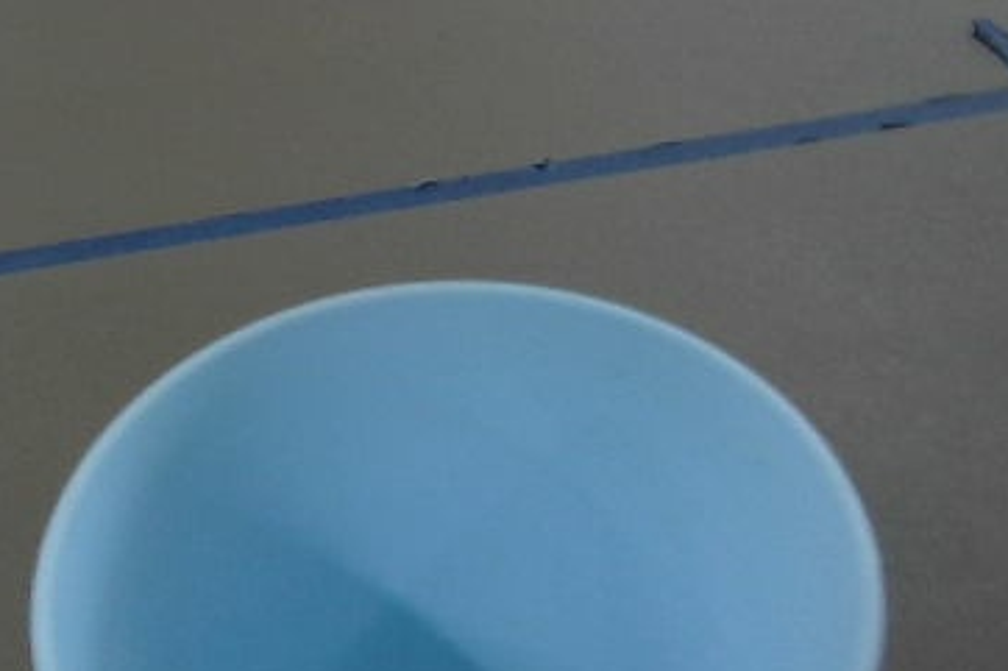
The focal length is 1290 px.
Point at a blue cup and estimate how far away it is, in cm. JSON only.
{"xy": [458, 608], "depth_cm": 16.8}
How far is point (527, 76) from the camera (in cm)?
36.0
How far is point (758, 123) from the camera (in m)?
0.33
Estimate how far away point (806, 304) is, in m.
0.27
